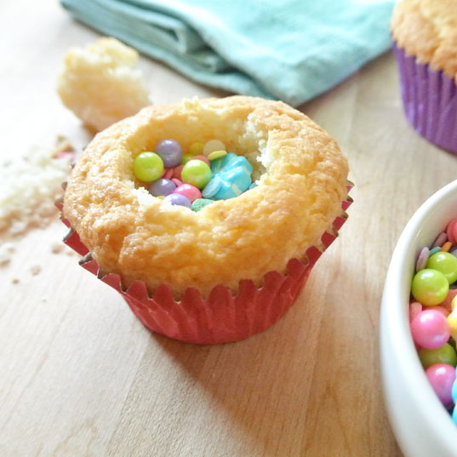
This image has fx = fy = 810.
The camera depth at the pleated paper liner at (219, 301) is 7.3 inches.
Taking depth into account, the pleated paper liner at (219, 301) and the cupcake at (218, 234) are 0.6 inches apart.
The range from the camera to the cupcake at (218, 234) is 7.2 inches.
Seen from the camera, of point (93, 100) and point (76, 229) the further one is point (93, 100).
Out of point (407, 153) and point (179, 146), closest to the camera is point (179, 146).
